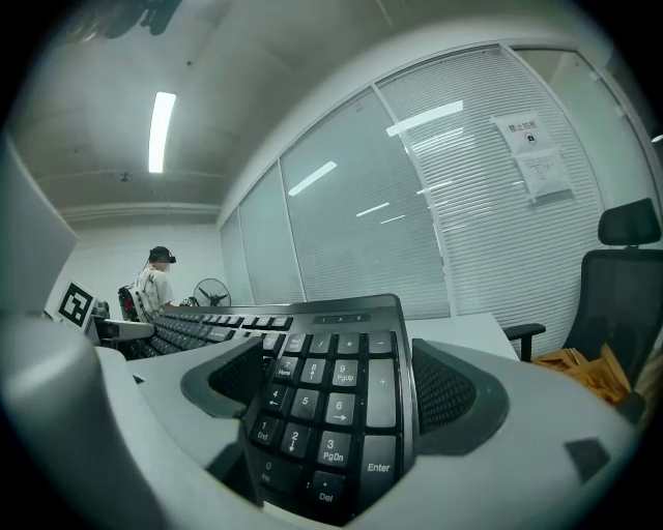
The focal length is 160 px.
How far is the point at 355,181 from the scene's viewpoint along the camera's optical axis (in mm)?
932

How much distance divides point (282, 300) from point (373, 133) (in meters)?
1.619

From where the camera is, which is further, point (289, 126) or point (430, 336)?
point (289, 126)

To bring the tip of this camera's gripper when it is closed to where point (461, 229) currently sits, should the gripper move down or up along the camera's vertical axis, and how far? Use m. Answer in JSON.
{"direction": "up", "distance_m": 0.230}

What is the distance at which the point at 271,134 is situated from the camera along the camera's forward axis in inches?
54.75

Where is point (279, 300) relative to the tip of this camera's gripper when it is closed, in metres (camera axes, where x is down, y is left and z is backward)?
(0.321, 0.548, -1.472)

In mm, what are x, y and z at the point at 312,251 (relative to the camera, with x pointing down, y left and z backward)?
(-113, 154, -1220)

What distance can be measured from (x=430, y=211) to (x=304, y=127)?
128.0cm

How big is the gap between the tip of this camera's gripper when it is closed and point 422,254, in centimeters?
82.3

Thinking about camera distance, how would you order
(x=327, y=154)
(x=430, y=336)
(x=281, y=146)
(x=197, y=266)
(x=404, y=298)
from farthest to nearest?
1. (x=197, y=266)
2. (x=281, y=146)
3. (x=327, y=154)
4. (x=404, y=298)
5. (x=430, y=336)

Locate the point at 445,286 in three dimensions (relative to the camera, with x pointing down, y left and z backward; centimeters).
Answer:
(10.8, -59.0, -70.0)

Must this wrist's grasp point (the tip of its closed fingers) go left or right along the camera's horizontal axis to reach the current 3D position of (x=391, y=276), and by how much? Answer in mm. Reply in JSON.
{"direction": "right", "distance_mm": 353}

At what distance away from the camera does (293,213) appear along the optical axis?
1302mm

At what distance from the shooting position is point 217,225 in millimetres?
2640

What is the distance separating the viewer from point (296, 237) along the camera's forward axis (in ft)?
4.293

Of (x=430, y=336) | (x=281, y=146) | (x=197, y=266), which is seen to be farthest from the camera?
(x=197, y=266)

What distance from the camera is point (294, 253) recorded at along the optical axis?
134.0 cm

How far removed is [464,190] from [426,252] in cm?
37.2

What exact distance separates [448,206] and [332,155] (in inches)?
33.57

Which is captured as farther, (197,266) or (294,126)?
(197,266)

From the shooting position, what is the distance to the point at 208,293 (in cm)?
222.2

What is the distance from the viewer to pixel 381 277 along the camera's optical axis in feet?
2.995

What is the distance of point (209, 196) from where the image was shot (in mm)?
2465

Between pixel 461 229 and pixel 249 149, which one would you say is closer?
pixel 461 229

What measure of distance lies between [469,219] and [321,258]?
95.8 centimetres

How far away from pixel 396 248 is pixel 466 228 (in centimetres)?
38.3

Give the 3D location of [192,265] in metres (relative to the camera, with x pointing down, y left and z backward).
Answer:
(0.004, 2.485, -2.234)
